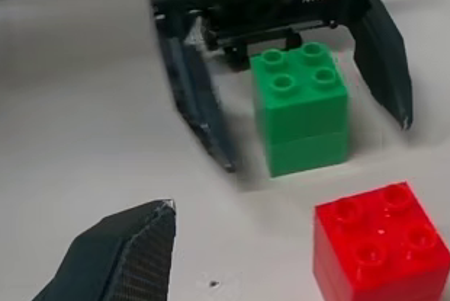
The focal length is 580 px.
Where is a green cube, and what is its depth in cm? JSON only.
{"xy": [299, 90], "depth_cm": 20.5}
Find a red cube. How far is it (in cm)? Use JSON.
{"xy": [383, 261], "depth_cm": 15.2}
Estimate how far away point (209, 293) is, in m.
0.190
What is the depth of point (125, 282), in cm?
7.5
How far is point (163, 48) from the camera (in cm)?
23.1
